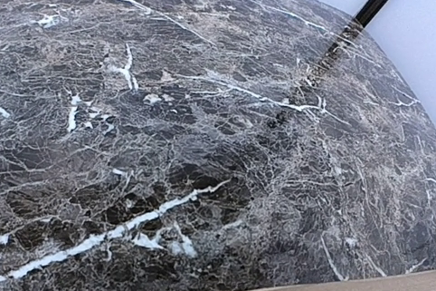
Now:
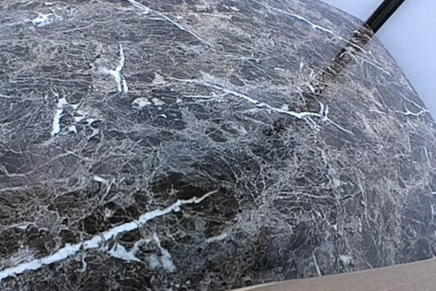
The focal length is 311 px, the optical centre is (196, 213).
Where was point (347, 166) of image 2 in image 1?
[347, 155]
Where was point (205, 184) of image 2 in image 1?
[218, 174]
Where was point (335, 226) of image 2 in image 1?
[339, 211]
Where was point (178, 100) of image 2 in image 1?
[187, 96]
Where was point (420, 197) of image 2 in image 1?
[416, 183]
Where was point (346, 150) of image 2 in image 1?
[345, 140]
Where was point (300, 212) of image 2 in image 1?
[307, 199]
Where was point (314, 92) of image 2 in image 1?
[311, 85]
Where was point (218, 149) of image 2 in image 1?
[227, 141]
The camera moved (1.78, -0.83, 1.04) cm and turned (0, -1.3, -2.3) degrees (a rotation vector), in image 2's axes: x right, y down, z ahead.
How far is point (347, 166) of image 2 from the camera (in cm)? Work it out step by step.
Same point in image 1: (347, 155)
Lens distortion: too large to triangulate
Depth by eye ≈ 30.9 cm
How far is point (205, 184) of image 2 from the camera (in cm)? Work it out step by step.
Same point in image 1: (218, 174)
Lens distortion: small
Without the rotation = (218, 174) rotated by (0, 1.3, 2.3) degrees = (227, 175)
Disparity in x = 227 − 205 = 22 px
Pixels from centre = 227 − 196 = 31 px
Depth = (focal length × move right − pixels from centre × move ahead) ÷ disparity = (311 × 1.78 − 31 × 1.04) ÷ 22 = (553.58 − 32.24) ÷ 22 = 521.34 ÷ 22 = 23.7 cm
